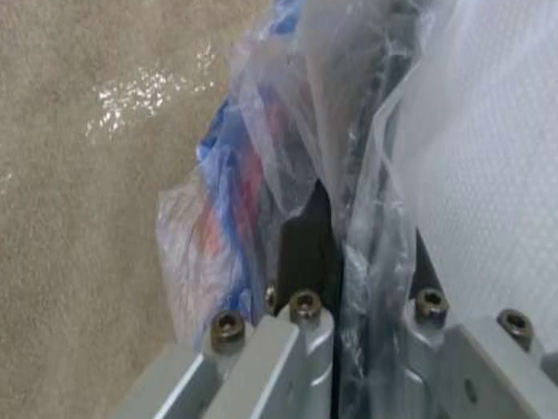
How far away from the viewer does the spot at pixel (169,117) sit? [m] 0.44
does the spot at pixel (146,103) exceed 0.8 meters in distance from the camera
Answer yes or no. No
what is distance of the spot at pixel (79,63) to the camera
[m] 0.41
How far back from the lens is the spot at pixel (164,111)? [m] 0.44
